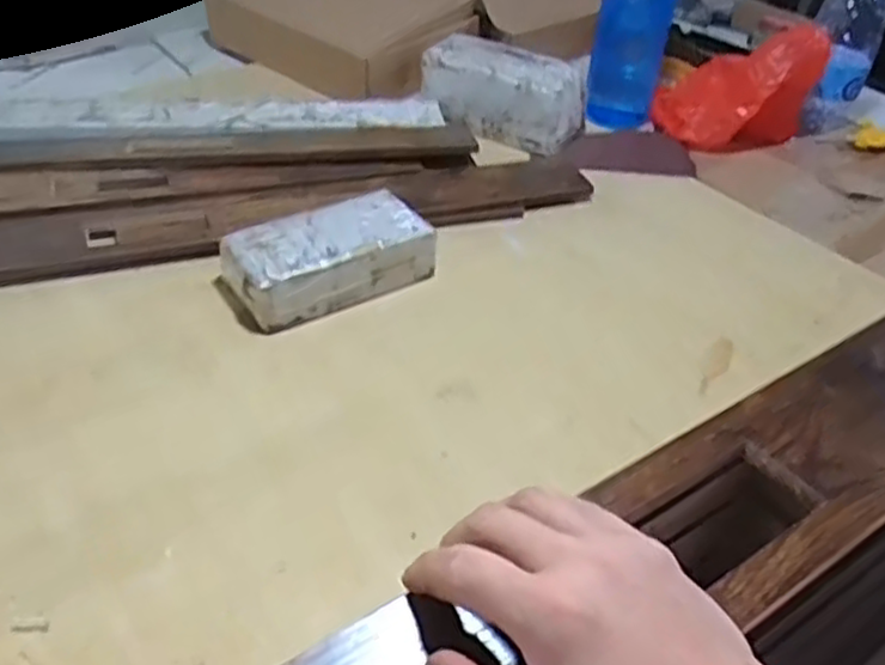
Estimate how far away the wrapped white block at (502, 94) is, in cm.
115.8
